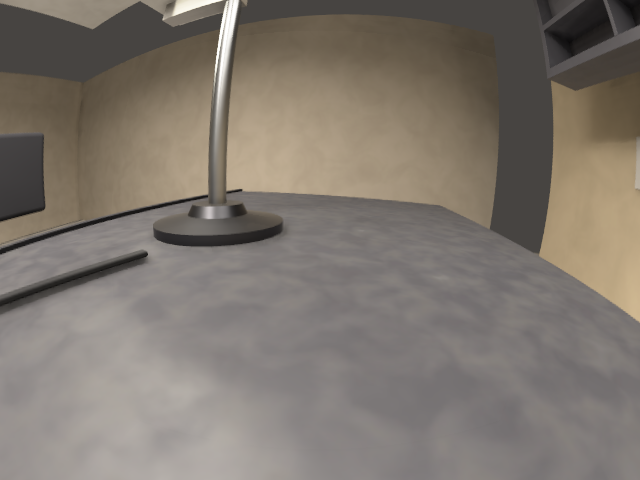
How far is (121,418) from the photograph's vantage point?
0.284 ft

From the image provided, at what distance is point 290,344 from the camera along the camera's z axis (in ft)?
0.57

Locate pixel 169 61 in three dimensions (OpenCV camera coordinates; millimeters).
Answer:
(-2321, -2753, 3000)

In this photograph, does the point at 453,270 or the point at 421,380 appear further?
the point at 453,270

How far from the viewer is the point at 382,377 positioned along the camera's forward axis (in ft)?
0.47

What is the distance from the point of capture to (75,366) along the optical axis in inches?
4.21

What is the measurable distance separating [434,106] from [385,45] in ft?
3.16

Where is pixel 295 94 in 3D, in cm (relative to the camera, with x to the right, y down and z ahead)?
(-29.7, -176.6, 289.7)

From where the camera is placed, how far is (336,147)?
9.794 ft

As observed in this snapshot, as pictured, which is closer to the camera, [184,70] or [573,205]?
[573,205]

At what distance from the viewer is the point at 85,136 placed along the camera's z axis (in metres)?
3.59

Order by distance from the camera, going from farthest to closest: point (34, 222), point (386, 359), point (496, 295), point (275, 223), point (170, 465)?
point (34, 222), point (275, 223), point (496, 295), point (386, 359), point (170, 465)

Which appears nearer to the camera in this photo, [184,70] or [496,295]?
[496,295]

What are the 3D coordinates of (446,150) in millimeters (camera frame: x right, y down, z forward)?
(1484, -1050, 2766)

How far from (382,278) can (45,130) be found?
6.20 metres

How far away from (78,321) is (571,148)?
7.937 feet

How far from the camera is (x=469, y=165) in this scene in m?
2.75

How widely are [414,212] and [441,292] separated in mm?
643

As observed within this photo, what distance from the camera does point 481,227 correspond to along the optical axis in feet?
2.20

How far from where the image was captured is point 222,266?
0.30m

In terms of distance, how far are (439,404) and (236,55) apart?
393.9 centimetres

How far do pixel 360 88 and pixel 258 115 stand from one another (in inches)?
50.96

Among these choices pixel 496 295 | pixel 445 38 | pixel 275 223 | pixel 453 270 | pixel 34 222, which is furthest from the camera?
pixel 34 222
